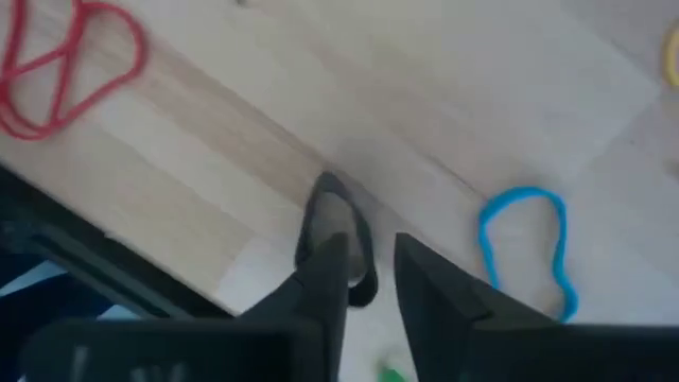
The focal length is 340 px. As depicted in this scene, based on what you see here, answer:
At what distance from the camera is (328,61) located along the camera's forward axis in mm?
127

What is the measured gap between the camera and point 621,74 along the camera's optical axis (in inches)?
4.66

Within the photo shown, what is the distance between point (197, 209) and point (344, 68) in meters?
0.088

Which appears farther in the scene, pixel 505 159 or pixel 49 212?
pixel 49 212

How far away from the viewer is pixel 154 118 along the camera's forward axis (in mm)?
141

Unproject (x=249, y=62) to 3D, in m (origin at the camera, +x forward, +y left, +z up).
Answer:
(0.130, 0.033, 0.048)

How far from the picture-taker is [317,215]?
147 millimetres

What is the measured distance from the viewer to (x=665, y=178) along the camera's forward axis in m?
0.128

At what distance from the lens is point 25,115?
0.146 metres

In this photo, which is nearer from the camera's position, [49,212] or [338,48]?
[338,48]

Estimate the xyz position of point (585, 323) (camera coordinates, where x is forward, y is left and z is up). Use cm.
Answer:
(15.6, -11.3, -6.1)

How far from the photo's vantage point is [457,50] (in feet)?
0.397

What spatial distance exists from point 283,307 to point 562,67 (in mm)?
124

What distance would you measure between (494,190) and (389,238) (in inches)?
1.83

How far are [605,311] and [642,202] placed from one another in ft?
0.168

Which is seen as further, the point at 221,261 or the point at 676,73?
the point at 221,261

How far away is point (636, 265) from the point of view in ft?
0.460
